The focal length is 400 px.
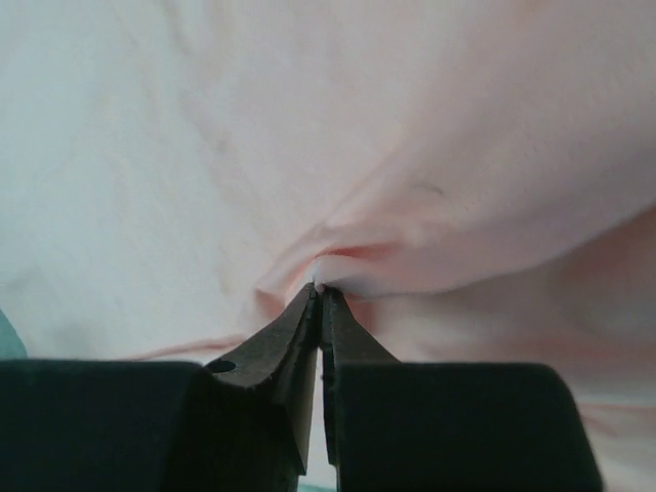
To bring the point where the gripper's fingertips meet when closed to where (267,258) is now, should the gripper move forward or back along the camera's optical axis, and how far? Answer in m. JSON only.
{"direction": "forward", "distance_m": 0.039}

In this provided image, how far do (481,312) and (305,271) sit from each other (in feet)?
0.24

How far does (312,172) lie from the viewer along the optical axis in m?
0.16

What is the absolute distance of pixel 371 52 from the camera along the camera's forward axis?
0.13 meters

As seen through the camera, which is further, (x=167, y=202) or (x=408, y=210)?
(x=167, y=202)

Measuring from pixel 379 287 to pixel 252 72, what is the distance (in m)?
0.10

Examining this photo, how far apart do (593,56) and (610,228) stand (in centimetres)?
4.5

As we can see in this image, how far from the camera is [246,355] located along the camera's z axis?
3.27 inches

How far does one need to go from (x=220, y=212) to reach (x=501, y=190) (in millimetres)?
128

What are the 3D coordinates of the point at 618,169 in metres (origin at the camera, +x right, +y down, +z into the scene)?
(0.073, -0.019, 0.104)

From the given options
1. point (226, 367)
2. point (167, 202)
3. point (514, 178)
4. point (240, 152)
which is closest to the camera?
point (226, 367)

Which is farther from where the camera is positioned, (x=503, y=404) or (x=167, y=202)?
(x=167, y=202)

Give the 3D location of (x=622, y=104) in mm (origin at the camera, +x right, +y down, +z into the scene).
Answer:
(71, -35, 98)

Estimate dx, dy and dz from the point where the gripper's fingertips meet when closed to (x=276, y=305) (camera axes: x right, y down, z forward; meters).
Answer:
(-0.024, 0.012, 0.048)

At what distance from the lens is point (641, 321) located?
0.373 feet

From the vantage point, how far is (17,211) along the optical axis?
1.075 ft

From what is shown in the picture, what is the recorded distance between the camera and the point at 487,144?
0.389ft

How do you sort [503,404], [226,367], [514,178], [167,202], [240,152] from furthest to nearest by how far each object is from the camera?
[167,202]
[240,152]
[514,178]
[226,367]
[503,404]

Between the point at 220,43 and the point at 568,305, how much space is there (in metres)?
0.15

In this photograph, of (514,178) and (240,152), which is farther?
(240,152)

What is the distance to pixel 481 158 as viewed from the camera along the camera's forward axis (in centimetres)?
12.1

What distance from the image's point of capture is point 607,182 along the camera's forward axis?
0.11 metres

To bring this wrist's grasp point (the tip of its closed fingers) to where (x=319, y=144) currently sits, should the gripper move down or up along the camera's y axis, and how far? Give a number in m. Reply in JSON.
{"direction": "up", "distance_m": 0.056}

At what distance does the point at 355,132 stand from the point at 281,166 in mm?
38

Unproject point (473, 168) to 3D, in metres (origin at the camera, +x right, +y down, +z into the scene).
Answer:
(0.042, -0.023, 0.123)

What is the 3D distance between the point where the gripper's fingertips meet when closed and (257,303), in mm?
65

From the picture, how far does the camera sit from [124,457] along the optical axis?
0.097 feet
